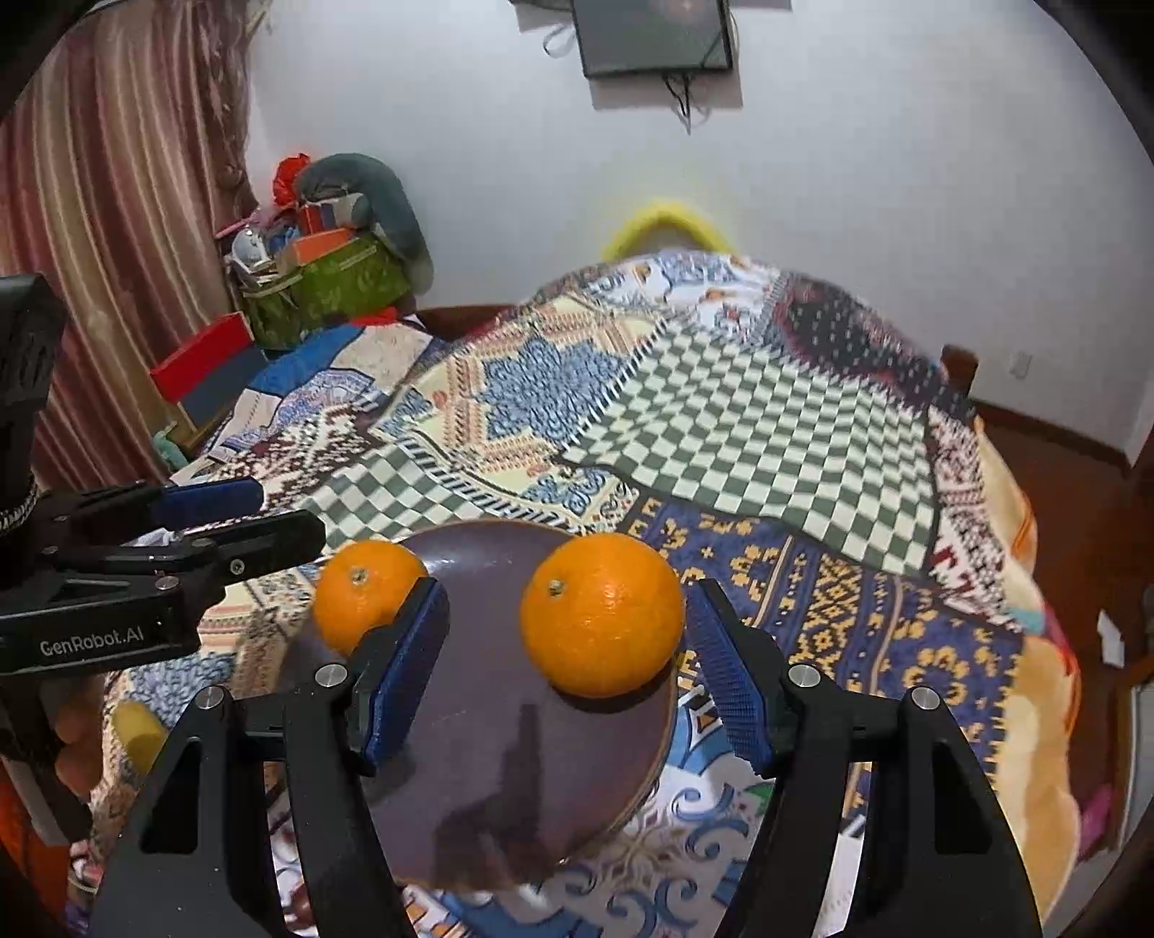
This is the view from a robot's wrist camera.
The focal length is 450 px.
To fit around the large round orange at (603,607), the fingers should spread 6.4 centimetres.
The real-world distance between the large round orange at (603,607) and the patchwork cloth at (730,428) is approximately 20.8 centimetres.
